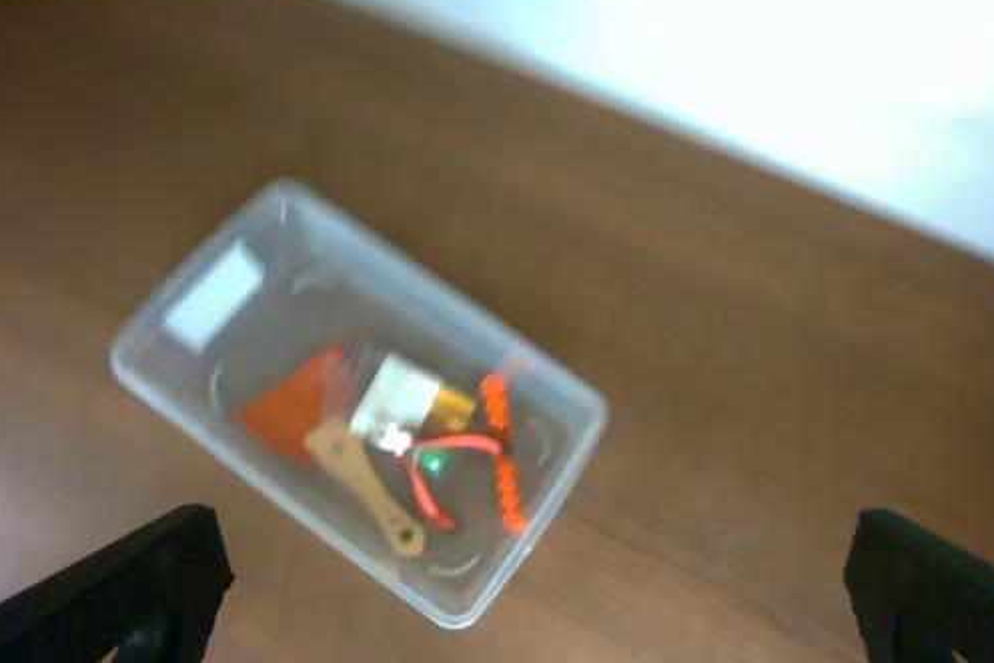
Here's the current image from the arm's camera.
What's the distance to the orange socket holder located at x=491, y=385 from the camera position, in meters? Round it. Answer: 0.54
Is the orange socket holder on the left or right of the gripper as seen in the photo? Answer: left
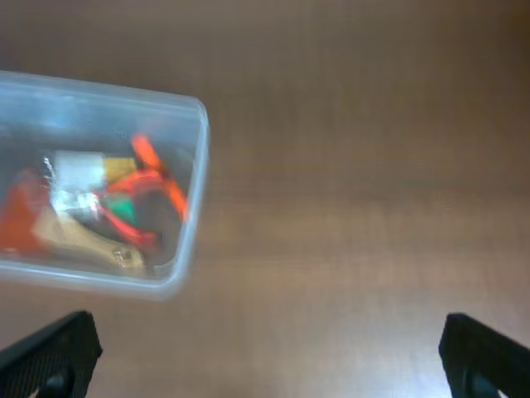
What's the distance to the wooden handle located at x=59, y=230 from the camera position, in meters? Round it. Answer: 0.40
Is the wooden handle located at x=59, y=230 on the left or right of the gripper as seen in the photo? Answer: left
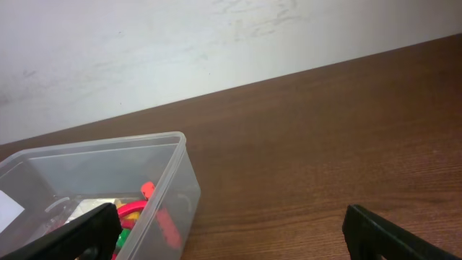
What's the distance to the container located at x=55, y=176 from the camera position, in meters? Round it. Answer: 0.39
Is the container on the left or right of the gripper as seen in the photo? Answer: left
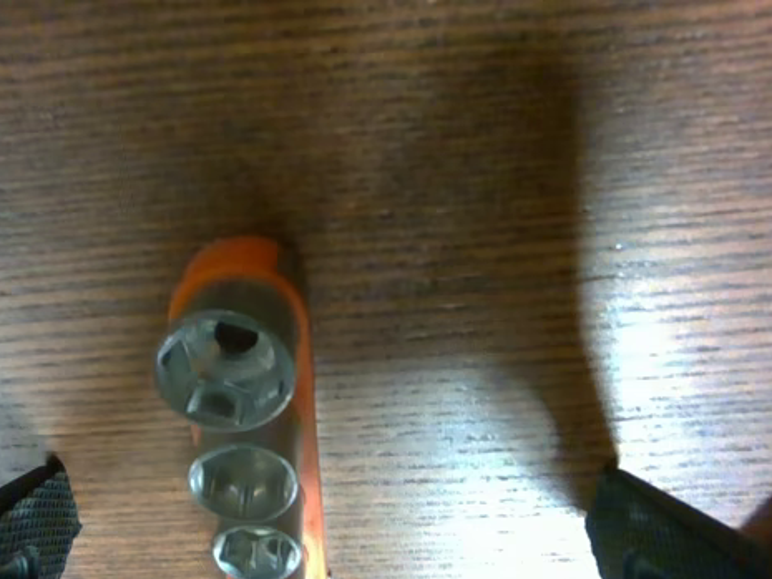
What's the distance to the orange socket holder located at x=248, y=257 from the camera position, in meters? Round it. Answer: 0.07
